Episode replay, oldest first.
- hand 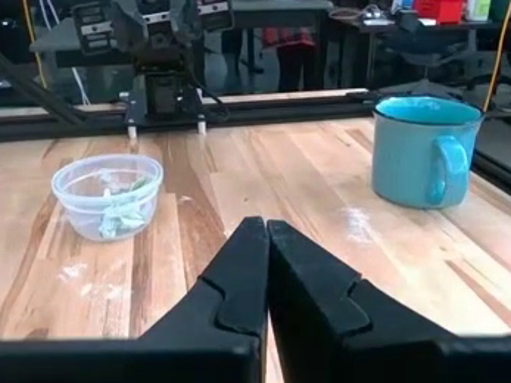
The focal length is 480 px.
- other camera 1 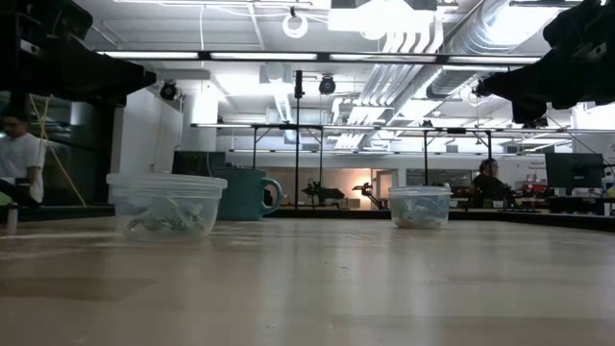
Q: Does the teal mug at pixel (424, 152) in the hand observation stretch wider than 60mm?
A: yep
